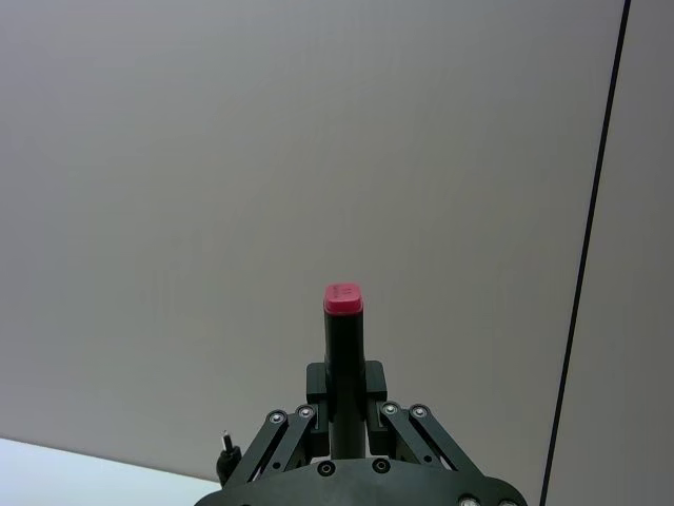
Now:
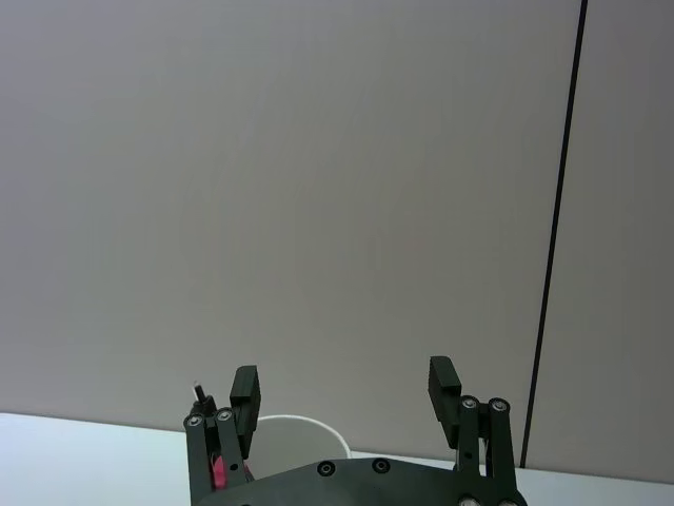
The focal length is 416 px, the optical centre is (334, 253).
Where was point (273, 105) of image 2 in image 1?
[316, 166]
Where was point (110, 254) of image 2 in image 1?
[142, 291]
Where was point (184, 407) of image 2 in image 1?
[195, 450]
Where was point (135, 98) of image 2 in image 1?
[187, 149]
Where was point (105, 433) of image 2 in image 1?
[113, 471]
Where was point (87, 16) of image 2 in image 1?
[155, 74]
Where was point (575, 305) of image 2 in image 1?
[596, 380]
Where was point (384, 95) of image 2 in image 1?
[422, 166]
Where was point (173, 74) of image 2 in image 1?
[225, 130]
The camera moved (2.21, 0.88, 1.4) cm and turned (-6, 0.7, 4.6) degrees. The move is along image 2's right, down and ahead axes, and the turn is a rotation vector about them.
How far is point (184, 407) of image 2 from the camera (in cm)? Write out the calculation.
In image 1: (195, 450)
Lens distortion: small
Corrected for the turn = (195, 450) rotated by (6, -0.7, -4.6) degrees = (209, 410)
Shift in x = 209 - 184 = 25 px
Pixels from centre = 209 - 334 = -125 px
Depth = (focal length * move right - pixels from centre * move ahead) / shift = (416 * 2.21 - (-125) * 1.4) / 25 = (919.36 - (-175)) / 25 = 1094.36 / 25 = 43.8 cm
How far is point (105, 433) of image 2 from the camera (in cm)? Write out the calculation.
In image 1: (113, 471)
Lens distortion: small
Corrected for the turn = (113, 471) rotated by (6, -0.7, -4.6) degrees = (133, 435)
Shift in x = 133 - 105 = 28 px
Pixels from centre = 133 - 334 = -201 px
Depth = (focal length * move right - pixels from centre * move ahead) / shift = (416 * 2.21 - (-201) * 1.4) / 28 = (919.36 - (-281.4)) / 28 = 1200.76 / 28 = 42.9 cm
